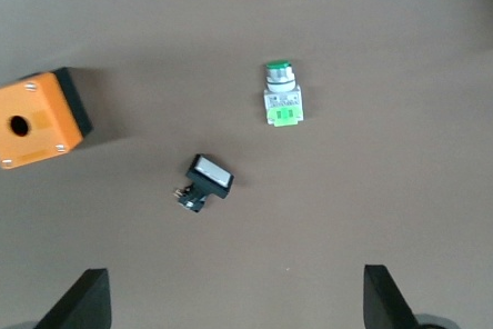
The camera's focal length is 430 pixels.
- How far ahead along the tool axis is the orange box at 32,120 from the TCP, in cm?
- 25 cm.
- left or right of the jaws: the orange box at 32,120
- Left.
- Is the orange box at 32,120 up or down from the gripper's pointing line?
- Up.
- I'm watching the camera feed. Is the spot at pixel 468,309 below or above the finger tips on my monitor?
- Below.
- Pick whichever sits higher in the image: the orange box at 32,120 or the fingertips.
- The orange box at 32,120.
